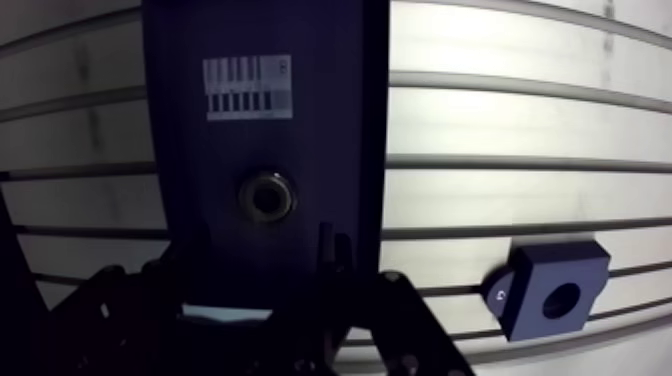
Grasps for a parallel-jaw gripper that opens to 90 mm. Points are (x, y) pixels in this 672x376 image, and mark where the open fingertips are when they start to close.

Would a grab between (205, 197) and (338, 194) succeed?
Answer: Yes

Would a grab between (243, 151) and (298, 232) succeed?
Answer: Yes

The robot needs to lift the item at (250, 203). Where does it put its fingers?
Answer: [[226, 176], [314, 212]]

